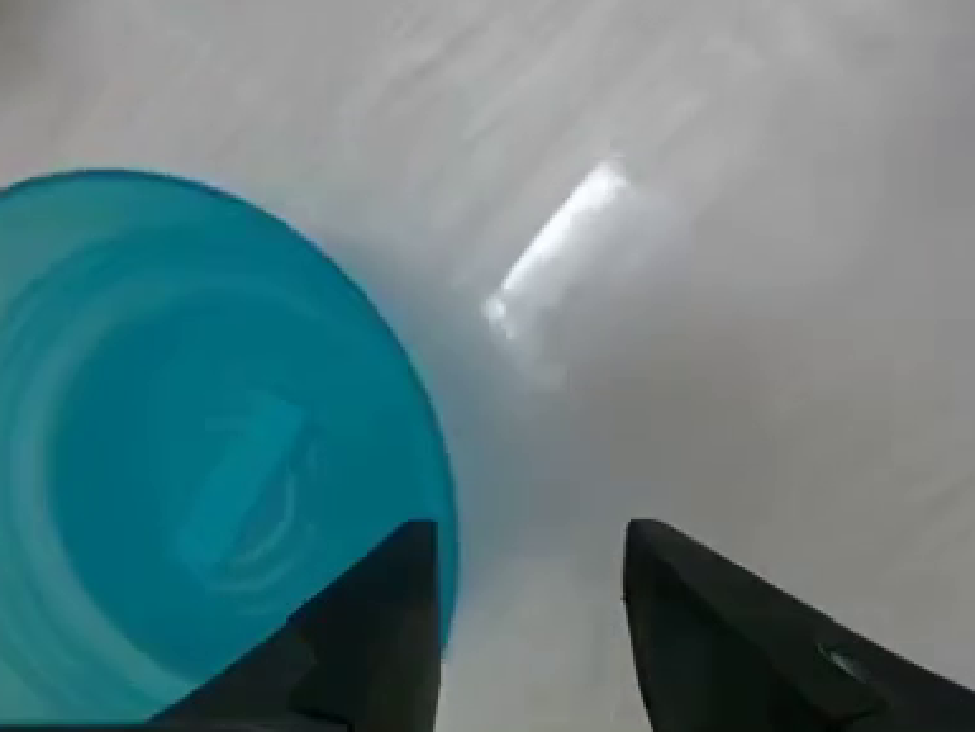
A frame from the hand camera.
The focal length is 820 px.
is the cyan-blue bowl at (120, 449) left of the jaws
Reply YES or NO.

YES

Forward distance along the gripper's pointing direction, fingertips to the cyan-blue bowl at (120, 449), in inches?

~2.7 inches

